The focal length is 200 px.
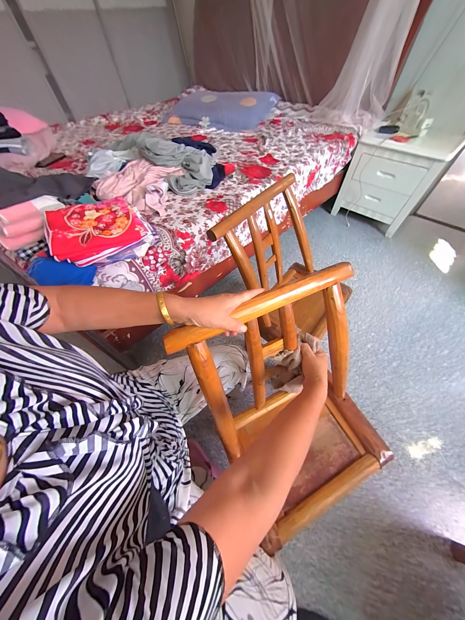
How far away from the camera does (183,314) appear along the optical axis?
30.2 centimetres

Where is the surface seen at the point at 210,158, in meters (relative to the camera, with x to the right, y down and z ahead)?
(-0.103, -0.703, 0.917)

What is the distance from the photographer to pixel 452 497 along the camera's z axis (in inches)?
25.35

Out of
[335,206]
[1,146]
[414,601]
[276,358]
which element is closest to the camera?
[276,358]

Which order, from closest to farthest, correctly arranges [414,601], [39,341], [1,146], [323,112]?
1. [39,341]
2. [414,601]
3. [1,146]
4. [323,112]

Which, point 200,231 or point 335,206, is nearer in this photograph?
point 200,231

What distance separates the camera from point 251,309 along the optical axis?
349mm

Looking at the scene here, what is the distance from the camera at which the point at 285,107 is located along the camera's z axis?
54.02 inches

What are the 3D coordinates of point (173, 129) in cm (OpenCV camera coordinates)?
(-39.9, -122.9, 134.6)

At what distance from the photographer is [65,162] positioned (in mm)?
1009

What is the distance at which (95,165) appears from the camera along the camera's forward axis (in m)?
0.853

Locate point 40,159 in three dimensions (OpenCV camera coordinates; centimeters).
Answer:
(-100.6, -79.0, 103.7)

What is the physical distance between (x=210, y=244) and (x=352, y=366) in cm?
82.2

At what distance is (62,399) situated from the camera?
0.203 metres

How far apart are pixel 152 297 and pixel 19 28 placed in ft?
7.565

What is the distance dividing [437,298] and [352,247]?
52.1 cm

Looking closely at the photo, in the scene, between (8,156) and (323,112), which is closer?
(8,156)

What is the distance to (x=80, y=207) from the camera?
1.809 feet

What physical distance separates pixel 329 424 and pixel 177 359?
0.438 meters

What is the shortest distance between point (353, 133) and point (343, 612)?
1.957 meters

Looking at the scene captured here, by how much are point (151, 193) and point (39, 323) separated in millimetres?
652

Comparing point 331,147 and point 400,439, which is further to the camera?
point 331,147

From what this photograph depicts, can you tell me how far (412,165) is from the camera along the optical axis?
105.7 centimetres
